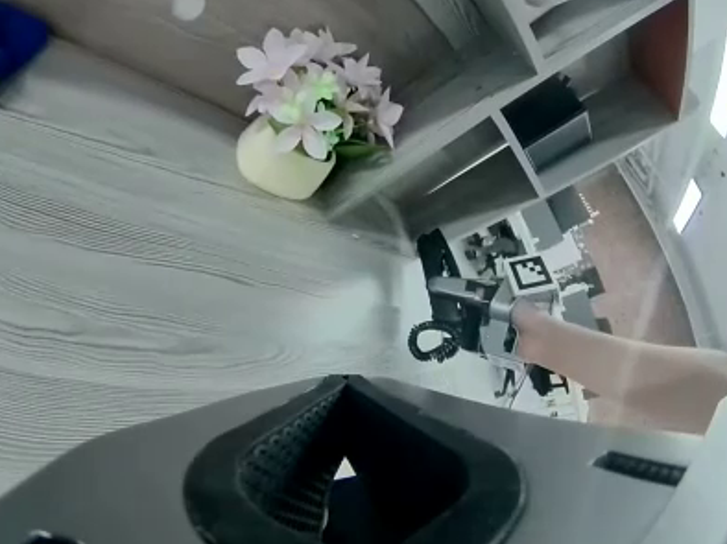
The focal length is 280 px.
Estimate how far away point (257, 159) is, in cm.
32.8
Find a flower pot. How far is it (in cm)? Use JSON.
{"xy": [290, 176], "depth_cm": 34.8}
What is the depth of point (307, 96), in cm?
24.3
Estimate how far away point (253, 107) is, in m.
0.283
